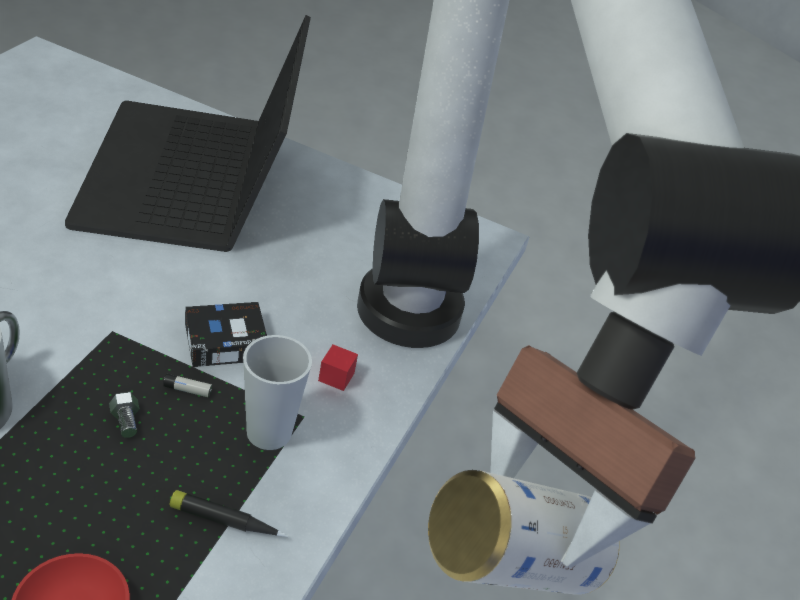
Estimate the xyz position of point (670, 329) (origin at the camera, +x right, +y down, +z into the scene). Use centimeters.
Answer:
(15.7, 1.7, 54.6)

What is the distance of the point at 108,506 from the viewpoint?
89.5 centimetres

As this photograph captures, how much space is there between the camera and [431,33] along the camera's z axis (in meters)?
0.96

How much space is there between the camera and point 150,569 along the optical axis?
85.4 centimetres

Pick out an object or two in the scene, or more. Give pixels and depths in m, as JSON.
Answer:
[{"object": "box", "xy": [222, 332], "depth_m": 1.053}, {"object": "bolt", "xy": [125, 412], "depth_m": 0.957}]

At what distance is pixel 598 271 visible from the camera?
59.0 centimetres

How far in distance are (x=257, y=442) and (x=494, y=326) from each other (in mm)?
1476

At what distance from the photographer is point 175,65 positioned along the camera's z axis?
3.09 meters

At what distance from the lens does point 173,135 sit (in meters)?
1.35

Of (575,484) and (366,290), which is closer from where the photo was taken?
(366,290)

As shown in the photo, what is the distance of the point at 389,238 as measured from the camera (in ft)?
3.44

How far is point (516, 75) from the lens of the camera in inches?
135.76

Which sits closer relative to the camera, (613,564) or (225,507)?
(613,564)

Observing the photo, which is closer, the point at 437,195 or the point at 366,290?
the point at 437,195

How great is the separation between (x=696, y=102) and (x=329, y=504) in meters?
0.55

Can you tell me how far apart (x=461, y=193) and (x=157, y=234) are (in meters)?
0.40

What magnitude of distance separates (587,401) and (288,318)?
1.976 ft

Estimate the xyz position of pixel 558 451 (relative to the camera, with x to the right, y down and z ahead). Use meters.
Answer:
(0.100, 0.096, 0.593)
